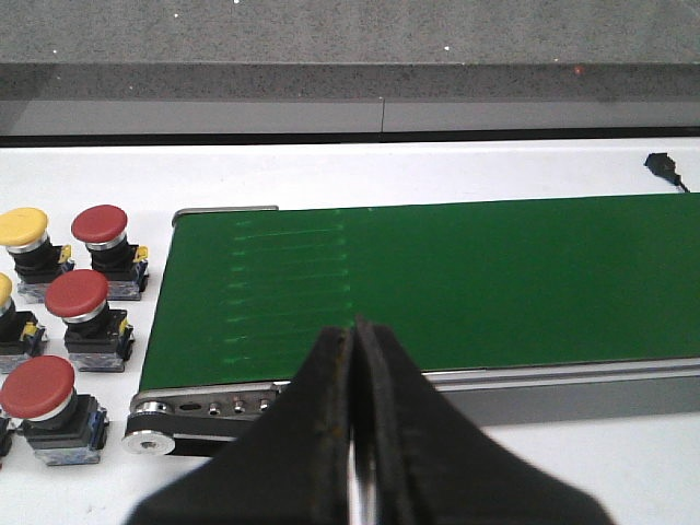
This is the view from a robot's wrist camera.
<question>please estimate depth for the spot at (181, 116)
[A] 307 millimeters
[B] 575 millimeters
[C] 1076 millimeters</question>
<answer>[B] 575 millimeters</answer>
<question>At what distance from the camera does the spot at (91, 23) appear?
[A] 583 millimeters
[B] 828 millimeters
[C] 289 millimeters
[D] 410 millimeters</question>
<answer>[A] 583 millimeters</answer>
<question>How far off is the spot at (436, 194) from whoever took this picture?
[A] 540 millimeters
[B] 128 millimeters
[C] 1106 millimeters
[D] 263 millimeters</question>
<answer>[A] 540 millimeters</answer>
